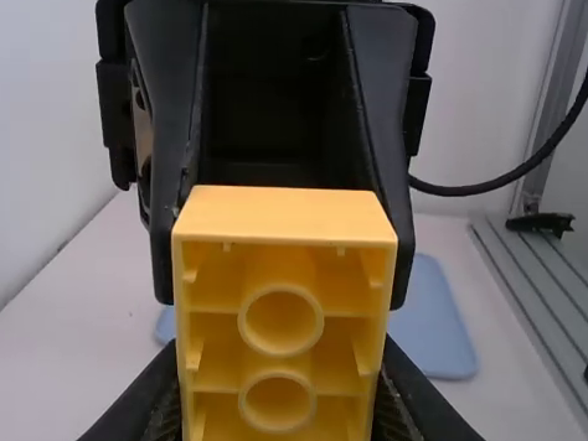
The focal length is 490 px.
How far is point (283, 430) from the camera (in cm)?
7.7
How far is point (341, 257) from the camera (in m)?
0.071
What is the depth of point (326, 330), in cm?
7.8
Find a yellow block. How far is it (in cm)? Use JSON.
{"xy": [283, 270], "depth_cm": 6.9}
